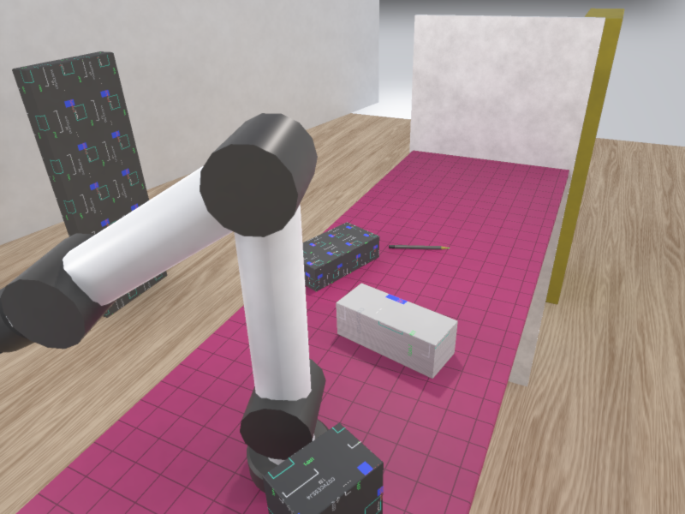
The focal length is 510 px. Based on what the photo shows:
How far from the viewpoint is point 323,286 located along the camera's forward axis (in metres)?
1.056

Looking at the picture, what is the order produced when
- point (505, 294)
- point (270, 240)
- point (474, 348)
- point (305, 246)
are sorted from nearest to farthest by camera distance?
1. point (270, 240)
2. point (474, 348)
3. point (505, 294)
4. point (305, 246)

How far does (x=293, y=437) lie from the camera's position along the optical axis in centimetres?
59.8

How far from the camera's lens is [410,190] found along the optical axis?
1.481 metres

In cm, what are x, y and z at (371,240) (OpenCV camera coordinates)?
(6.3, -3.7, 111.6)

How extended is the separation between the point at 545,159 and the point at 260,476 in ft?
4.412

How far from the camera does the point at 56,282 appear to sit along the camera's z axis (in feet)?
1.644

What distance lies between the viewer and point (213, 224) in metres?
0.477

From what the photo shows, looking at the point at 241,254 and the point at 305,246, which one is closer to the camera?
the point at 241,254

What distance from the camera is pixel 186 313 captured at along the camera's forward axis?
8.337ft

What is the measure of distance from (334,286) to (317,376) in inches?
16.65

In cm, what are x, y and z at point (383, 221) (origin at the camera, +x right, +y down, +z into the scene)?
(10.5, -9.2, 131.5)

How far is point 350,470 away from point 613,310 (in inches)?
92.97

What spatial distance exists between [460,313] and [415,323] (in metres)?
0.172

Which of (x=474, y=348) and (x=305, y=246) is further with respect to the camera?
(x=305, y=246)

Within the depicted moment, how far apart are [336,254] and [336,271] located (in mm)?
36

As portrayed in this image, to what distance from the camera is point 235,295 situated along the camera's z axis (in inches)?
104.91

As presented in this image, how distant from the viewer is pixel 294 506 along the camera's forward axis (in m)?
0.455

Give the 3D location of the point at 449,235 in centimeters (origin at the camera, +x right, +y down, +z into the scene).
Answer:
(26.2, -5.3, 124.1)

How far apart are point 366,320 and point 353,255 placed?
0.828 feet

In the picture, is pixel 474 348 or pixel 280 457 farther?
pixel 474 348

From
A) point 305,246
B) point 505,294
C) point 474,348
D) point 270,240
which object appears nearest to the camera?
point 270,240

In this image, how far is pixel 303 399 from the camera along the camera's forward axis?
0.604m
